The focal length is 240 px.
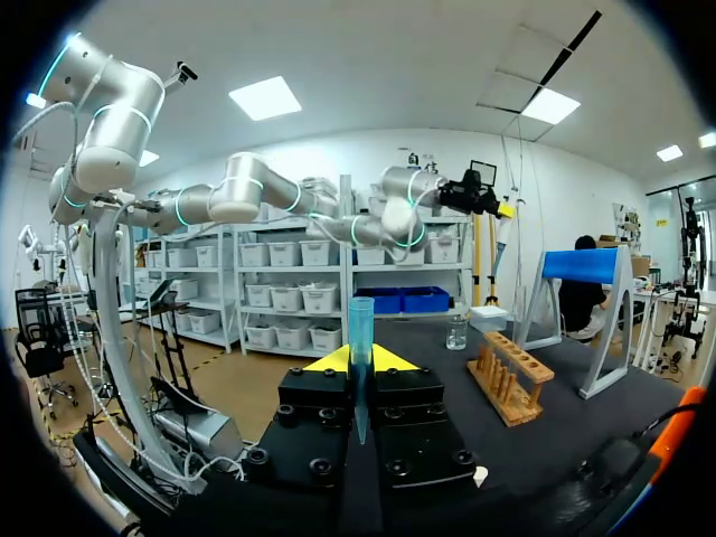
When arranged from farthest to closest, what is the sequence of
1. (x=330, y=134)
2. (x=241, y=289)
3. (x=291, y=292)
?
(x=330, y=134), (x=241, y=289), (x=291, y=292)

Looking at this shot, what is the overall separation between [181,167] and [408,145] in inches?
143.77

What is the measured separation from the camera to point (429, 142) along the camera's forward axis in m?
2.550

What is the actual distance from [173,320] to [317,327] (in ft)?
4.578

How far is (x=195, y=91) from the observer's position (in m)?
1.393

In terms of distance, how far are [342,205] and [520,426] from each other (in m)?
2.034

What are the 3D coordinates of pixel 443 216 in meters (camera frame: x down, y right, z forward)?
(-0.404, 0.732, 2.024)

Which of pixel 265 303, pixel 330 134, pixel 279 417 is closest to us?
pixel 279 417

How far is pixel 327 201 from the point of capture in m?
0.813

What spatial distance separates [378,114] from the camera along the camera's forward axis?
231.0cm

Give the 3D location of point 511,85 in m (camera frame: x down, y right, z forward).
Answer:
(-1.697, 1.442, 1.450)

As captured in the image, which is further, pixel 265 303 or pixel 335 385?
pixel 265 303

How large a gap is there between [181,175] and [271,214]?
248.6 centimetres

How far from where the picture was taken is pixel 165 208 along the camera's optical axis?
1.733ft

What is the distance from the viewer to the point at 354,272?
2369 mm

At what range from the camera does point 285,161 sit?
107.77 inches

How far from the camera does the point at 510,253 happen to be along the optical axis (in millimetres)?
2430

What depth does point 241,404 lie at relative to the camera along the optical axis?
4.293ft

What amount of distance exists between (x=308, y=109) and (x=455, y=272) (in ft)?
8.080

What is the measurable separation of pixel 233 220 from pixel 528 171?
3.338 meters

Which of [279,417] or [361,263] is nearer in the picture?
[279,417]

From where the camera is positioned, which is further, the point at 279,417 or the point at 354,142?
the point at 354,142

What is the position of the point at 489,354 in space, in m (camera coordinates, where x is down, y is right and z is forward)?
(0.182, 0.248, 0.389)
